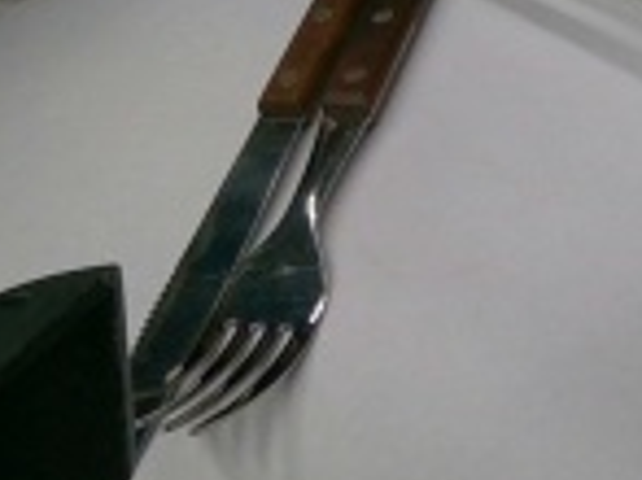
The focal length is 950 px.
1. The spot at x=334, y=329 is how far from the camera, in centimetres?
20.0cm
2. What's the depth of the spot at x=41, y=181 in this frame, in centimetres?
26.5cm
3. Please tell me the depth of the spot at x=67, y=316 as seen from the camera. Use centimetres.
8.6cm
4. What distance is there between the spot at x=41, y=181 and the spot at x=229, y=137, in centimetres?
5.1cm
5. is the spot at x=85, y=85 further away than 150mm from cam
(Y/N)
Y
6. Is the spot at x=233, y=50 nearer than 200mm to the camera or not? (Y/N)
N
